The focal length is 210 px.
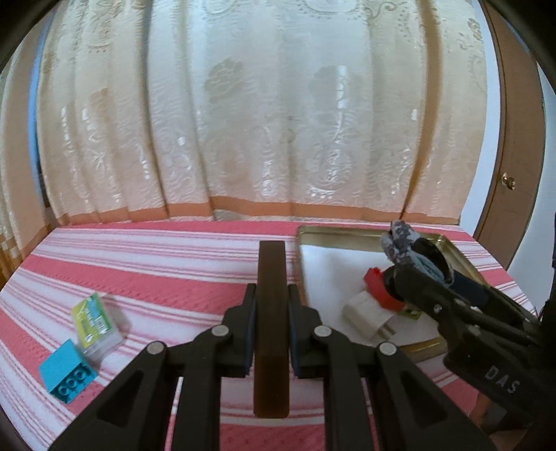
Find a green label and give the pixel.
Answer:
(96, 319)

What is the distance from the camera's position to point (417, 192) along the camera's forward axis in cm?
39.4

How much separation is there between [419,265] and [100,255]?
436mm

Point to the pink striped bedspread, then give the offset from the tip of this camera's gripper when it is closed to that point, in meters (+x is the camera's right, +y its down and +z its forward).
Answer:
(174,271), offset (-0.139, 0.014, 0.148)

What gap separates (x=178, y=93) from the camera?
0.26 meters

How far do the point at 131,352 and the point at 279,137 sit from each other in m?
0.37

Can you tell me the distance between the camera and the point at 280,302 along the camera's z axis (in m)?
0.10

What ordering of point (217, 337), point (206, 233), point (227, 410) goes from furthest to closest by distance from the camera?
point (206, 233) → point (227, 410) → point (217, 337)

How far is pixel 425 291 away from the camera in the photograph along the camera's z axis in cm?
9.2

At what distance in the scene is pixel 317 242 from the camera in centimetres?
31.6

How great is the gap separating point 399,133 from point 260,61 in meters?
0.29

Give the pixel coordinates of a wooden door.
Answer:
[511,180]

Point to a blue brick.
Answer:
[66,375]

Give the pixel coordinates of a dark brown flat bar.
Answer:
[271,264]

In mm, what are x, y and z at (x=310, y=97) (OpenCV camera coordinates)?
(66, -236, 300)

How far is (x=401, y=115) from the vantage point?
30.6 cm

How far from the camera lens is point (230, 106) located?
0.30m

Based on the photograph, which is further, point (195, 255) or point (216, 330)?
point (195, 255)

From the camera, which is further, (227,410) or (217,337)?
(227,410)

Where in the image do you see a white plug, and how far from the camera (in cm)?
[365, 312], 19.7 cm

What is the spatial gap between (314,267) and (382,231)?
0.13 m

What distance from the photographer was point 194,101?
1.017 ft

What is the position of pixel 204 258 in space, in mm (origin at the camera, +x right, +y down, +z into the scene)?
(-102, 33, 307)
